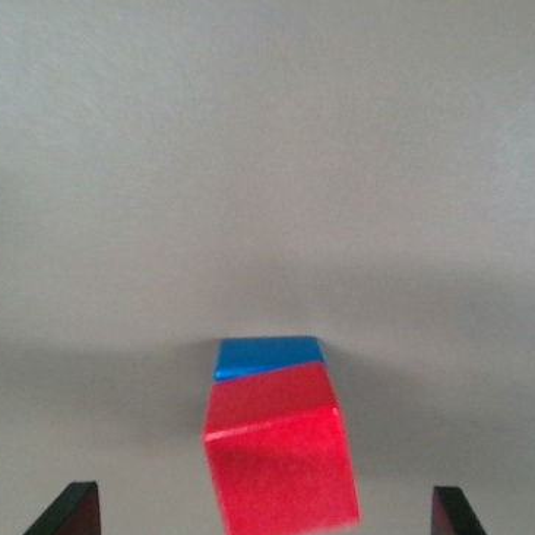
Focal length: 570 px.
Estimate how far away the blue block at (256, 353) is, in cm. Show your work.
True span ≈ 5.1 cm
Endpoints: (216, 361), (319, 343)
Span in pixels = √((319 − 216)² + (361 − 343)²) = 105 px
Distance from the camera = focal length × true span / span in pixels = 570 × 5.1 / 105 = 27.7 cm
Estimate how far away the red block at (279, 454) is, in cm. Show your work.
True span ≈ 4.8 cm
Endpoints: (210, 469), (346, 440)
Span in pixels = √((346 − 210)² + (469 − 440)²) = 139 px
Distance from the camera = focal length × true span / span in pixels = 570 × 4.8 / 139 = 19.7 cm
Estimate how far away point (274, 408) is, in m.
0.206
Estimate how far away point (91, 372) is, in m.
0.282
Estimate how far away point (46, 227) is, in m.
0.266
